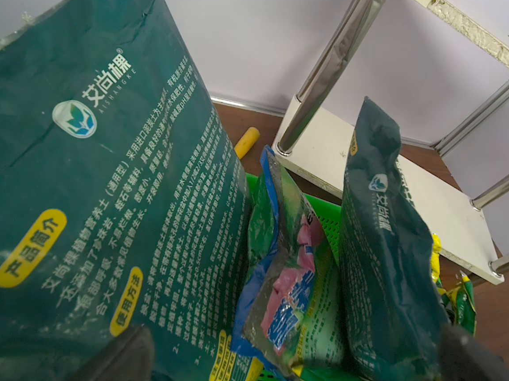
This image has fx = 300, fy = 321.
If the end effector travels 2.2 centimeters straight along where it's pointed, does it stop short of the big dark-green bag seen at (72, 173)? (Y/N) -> Y.
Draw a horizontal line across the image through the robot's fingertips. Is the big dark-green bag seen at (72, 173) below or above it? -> Above.
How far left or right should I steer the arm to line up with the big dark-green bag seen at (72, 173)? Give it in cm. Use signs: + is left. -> +9.4
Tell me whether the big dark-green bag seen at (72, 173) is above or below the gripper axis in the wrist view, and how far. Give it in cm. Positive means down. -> -2.4
